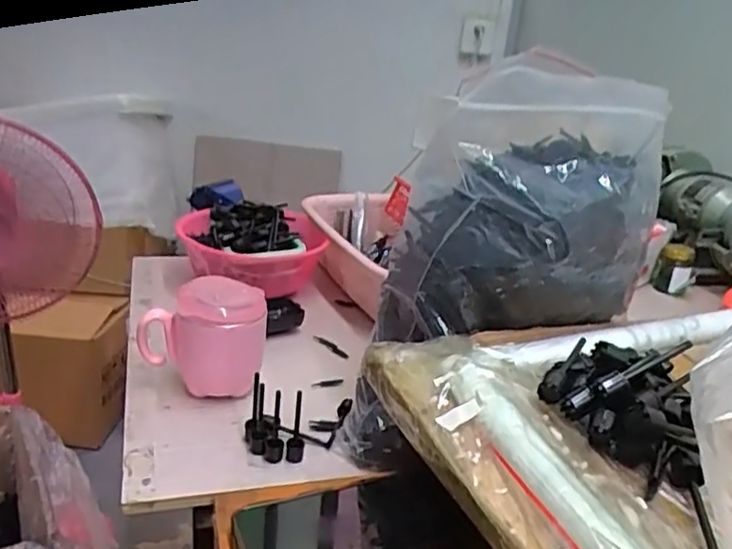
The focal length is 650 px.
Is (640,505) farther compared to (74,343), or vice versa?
(74,343)

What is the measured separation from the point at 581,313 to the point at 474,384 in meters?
0.160

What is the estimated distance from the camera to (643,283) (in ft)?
3.128

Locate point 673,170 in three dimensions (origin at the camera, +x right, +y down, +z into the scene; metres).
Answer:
(0.519, -0.176, 1.089)

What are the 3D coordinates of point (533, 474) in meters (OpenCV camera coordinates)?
(0.079, 0.094, 0.304)

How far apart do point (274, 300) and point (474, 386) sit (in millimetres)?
422

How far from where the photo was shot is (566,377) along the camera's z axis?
1.210 feet

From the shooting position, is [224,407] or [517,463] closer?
[517,463]

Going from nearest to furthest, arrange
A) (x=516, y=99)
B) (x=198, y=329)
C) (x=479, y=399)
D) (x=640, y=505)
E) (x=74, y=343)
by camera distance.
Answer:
(x=640, y=505) → (x=479, y=399) → (x=516, y=99) → (x=198, y=329) → (x=74, y=343)

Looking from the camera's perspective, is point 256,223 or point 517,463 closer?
point 517,463

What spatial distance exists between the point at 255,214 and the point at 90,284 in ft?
2.869

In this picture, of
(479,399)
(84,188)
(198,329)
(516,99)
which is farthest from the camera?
(84,188)

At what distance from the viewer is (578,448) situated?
1.084ft

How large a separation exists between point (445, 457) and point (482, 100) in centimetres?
23.8

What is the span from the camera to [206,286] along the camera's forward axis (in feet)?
1.924

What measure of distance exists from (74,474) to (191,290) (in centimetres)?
61.7

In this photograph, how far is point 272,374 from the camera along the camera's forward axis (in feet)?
2.063

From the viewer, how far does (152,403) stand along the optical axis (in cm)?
57.7

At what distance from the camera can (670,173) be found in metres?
1.092

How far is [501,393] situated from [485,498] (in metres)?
0.069

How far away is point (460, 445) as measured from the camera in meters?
0.336

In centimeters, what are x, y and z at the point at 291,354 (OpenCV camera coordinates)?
(-7.9, 8.5, 69.0)

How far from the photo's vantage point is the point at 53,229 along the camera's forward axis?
1.028 m
